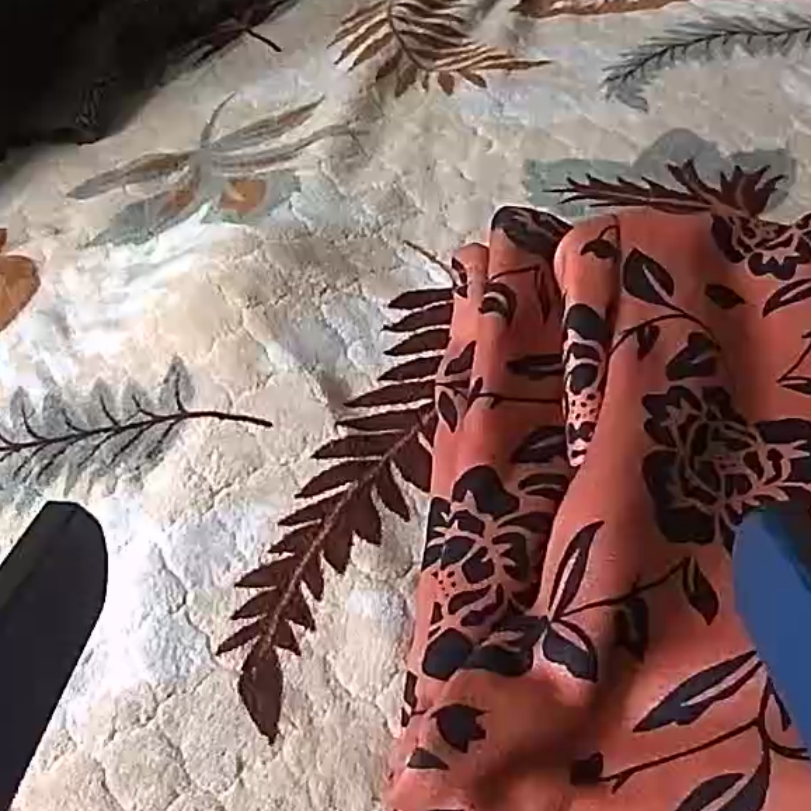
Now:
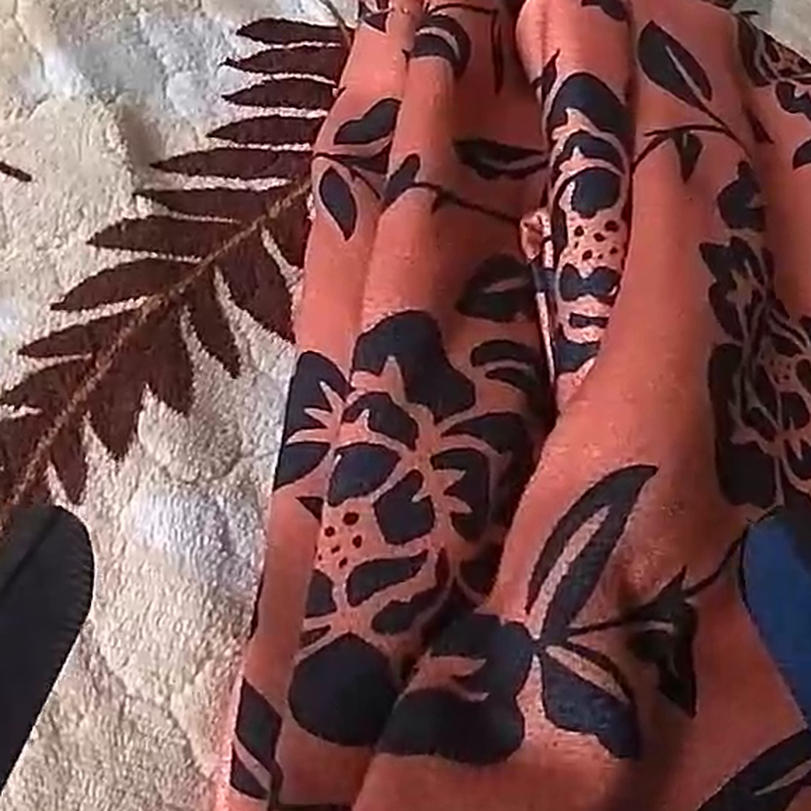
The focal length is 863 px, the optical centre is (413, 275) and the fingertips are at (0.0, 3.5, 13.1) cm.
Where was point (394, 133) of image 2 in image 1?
[473, 365]
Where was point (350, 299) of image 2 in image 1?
[451, 465]
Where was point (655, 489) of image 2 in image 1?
[602, 534]
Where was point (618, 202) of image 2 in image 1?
[595, 382]
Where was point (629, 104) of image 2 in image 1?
[609, 316]
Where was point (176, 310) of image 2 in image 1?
[368, 488]
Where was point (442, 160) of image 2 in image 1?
[498, 377]
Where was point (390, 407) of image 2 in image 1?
[469, 517]
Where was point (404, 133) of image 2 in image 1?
[477, 364]
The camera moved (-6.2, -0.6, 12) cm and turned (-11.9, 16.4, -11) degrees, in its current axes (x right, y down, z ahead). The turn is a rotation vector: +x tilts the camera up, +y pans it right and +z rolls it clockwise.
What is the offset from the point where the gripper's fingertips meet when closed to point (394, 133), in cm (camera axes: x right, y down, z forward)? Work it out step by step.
In image 1: (473, 365)
Lens distortion: small
Without the rotation = (473, 365) rotated by (11.9, -16.4, 11) degrees = (222, 171)
Disparity in x = 222 - 394 = -172 px
Pixels from centre = 222 - 413 = -191 px
Depth = (focal length · move right - pixels from centre · move ahead) / disparity = (863 · (-6.2) - (-191) · 12) / (-172) = (-5350.6 - (-2292)) / (-172) = -3058.6 / (-172) = 17.8 cm
Right of the camera = (x - centre x) · depth / focal length = (394 - 413) · 17.8 / 863 = -0.4 cm
Down from the camera = (y - centre y) · depth / focal length = (133 - 275) · 17.8 / 863 = -2.9 cm
From the fingertips = (right, down, depth) - fingertips = (-0.4, -2.9, 17.8) - (0.0, 3.5, 13.1) = (-0.4, -6.4, 4.7) cm
Between the fingers? no
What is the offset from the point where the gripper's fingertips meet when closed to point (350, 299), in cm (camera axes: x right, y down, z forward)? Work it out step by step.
In image 1: (451, 465)
Lens distortion: small
Without the rotation = (451, 465) rotated by (11.9, -16.4, 11) degrees = (182, 266)
Disparity in x = 182 - 350 = -168 px
Pixels from centre = 182 - 413 = -231 px
Depth = (focal length · move right - pixels from centre · move ahead) / disparity = (863 · (-6.2) - (-231) · 12) / (-168) = (-5350.6 - (-2772)) / (-168) = -2578.6 / (-168) = 15.3 cm
Right of the camera = (x - centre x) · depth / focal length = (350 - 413) · 15.3 / 863 = -1.1 cm
Down from the camera = (y - centre y) · depth / focal length = (299 - 275) · 15.3 / 863 = 0.4 cm
From the fingertips = (right, down, depth) - fingertips = (-1.1, 0.4, 15.3) - (0.0, 3.5, 13.1) = (-1.1, -3.1, 2.2) cm
Between the fingers? no
